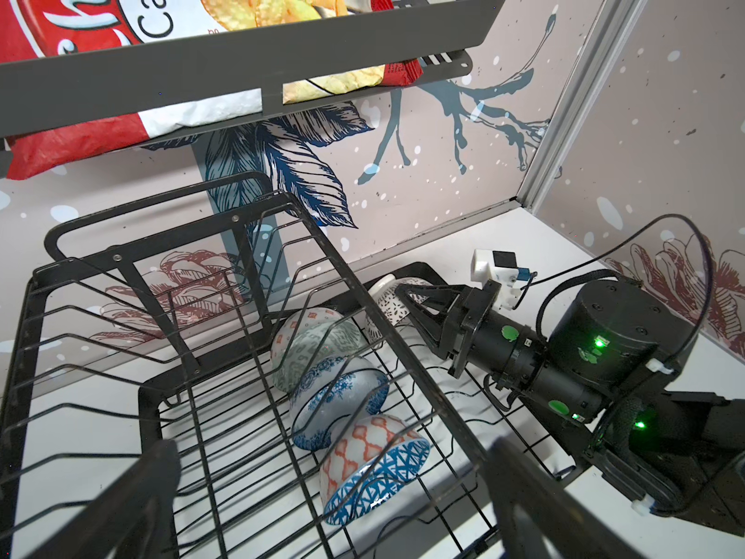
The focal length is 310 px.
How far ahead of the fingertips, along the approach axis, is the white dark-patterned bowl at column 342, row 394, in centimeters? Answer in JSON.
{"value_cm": 17.1}
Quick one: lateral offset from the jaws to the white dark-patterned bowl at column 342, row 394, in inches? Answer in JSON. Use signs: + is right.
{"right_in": 0.6}
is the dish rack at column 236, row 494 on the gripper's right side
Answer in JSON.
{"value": false}
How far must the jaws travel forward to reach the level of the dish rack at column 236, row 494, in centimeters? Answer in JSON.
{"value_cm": 14.2}
